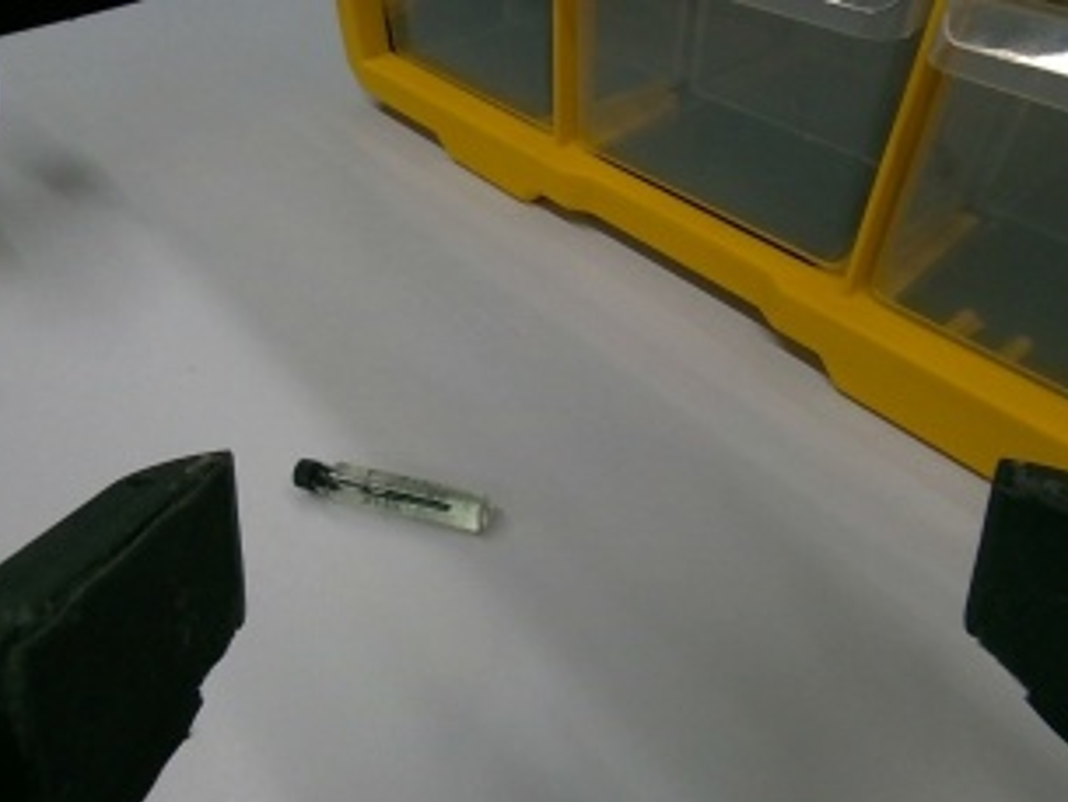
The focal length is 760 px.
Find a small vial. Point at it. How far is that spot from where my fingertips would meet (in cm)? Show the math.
Where the fingertips would meet: at (588, 464), depth ≈ 11.2 cm
Small vial: at (393, 495), depth ≈ 19.3 cm
Forward = object depth - fingertip depth = 19.3 - 11.2 = 8.1 cm
Right of the fingertips ≈ -4.3 cm
Down from the fingertips ≈ 1.3 cm
Distance = √(forward² + right² + down²) = √(8.1² + (-4.3)² + 1.3²) = 9.3 cm
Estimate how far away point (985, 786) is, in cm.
14.8
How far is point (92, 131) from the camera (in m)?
0.362
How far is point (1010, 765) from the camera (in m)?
0.150
